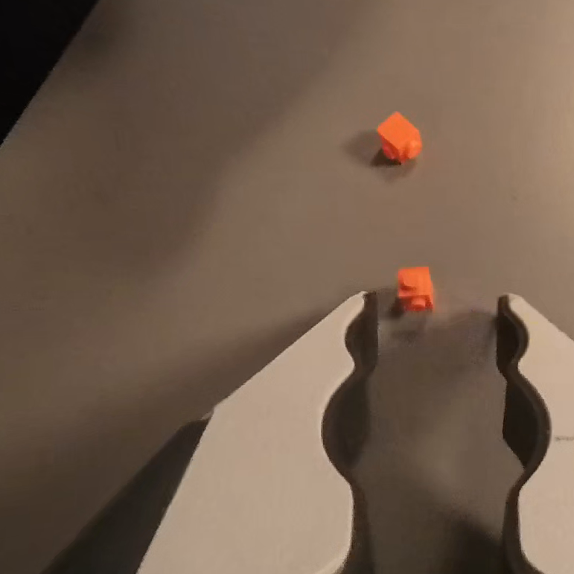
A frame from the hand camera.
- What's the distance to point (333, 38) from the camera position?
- 20.6 centimetres
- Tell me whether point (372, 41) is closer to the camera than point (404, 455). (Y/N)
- N
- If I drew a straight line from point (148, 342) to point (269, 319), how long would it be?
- 3.5 centimetres
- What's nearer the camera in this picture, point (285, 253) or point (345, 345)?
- Point (345, 345)
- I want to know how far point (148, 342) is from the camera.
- 18.2 centimetres
